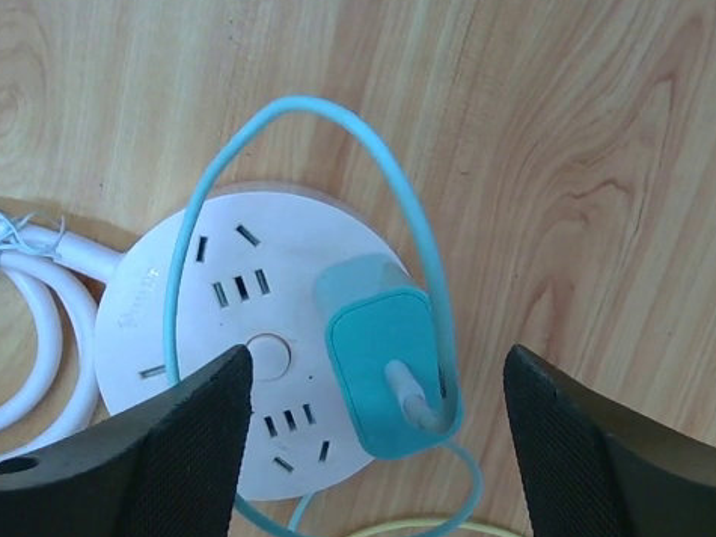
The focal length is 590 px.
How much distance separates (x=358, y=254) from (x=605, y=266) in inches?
3.97

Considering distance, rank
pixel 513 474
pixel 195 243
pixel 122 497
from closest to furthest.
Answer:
1. pixel 122 497
2. pixel 195 243
3. pixel 513 474

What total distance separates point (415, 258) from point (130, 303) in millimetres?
93

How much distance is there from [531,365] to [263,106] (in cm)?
11.7

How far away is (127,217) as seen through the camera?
0.627ft

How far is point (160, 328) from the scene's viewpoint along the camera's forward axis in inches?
6.74

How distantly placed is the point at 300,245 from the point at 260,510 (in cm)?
11.2

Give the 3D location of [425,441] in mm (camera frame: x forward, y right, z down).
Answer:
(140, 17, 42)

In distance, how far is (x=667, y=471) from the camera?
0.071m

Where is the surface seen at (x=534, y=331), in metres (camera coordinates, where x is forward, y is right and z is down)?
(0.217, 0.066, 0.024)

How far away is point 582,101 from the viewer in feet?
0.653

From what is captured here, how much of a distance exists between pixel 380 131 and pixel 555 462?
4.85 inches

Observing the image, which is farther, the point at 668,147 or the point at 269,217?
the point at 668,147

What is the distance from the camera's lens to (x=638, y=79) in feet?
0.655

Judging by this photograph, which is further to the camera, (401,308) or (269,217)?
(269,217)

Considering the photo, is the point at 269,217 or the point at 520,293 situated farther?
the point at 520,293

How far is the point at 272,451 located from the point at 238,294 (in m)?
0.052

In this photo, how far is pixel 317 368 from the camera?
0.179m

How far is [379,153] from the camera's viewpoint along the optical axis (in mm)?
194

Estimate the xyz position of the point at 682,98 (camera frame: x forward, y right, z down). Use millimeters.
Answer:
(203, 115, -60)

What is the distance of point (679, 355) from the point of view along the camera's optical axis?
226 mm

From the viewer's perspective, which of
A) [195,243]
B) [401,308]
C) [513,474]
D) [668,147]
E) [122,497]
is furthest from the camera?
[513,474]

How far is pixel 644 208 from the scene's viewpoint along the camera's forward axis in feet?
0.690
